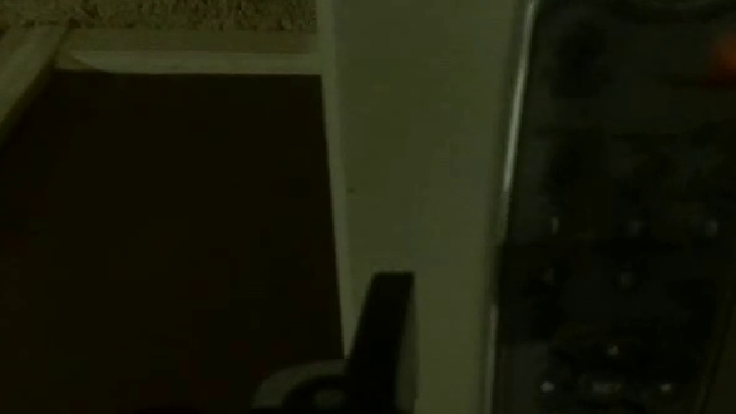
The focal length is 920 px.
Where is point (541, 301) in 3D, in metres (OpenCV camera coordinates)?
(0.032, 0.018, 0.169)

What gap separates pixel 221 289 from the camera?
0.655m

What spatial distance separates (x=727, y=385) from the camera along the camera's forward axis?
0.661 ft

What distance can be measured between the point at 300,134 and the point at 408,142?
0.645 meters

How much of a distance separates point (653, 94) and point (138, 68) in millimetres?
810

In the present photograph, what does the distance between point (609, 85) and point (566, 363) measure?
0.057 m

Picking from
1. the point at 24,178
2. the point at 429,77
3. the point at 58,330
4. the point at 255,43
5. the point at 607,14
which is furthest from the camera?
the point at 255,43

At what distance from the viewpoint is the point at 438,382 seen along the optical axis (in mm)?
203

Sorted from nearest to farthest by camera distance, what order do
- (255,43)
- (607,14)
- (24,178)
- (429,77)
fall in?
(607,14) < (429,77) < (24,178) < (255,43)

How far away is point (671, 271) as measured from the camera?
0.163 metres

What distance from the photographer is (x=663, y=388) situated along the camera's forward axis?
0.577 ft

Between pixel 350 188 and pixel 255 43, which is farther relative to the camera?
pixel 255 43

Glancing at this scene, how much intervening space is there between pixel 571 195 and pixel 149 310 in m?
0.521

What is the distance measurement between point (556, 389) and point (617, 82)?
0.210 feet

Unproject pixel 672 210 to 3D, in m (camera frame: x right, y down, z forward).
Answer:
(0.054, 0.001, 0.157)

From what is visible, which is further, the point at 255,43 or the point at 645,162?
the point at 255,43

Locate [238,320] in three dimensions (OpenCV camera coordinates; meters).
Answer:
(-0.084, 0.076, 0.632)

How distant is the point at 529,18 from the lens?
0.486 ft

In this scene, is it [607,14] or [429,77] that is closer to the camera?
[607,14]

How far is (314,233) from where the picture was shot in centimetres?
70.3

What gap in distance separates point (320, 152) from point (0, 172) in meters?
0.249

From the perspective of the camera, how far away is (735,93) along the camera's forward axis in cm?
14.8

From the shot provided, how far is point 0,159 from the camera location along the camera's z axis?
79.0 centimetres
